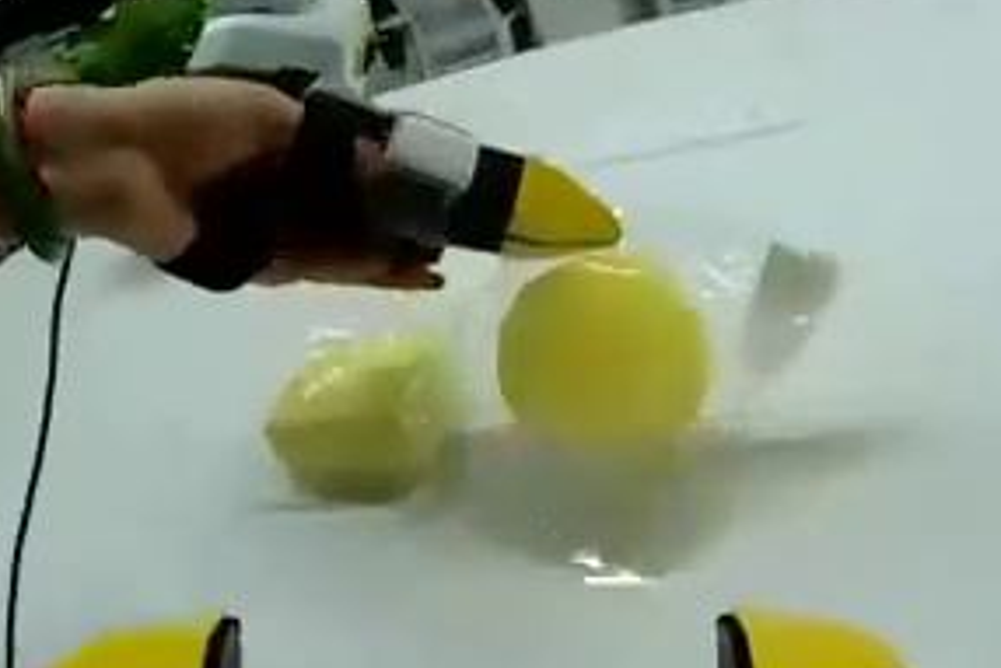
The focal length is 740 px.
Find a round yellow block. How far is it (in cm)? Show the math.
Position in the image: (600, 347)
Edge pixels: (498, 351), (708, 351)
Size in pixels = 708 - 498 = 210 px
Real size: about 8.1 cm
Distance = focal length * real size / size in pixels = 740 * 8.1 / 210 = 28.5 cm
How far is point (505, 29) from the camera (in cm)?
333.8
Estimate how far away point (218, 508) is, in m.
0.382
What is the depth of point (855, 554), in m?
0.216
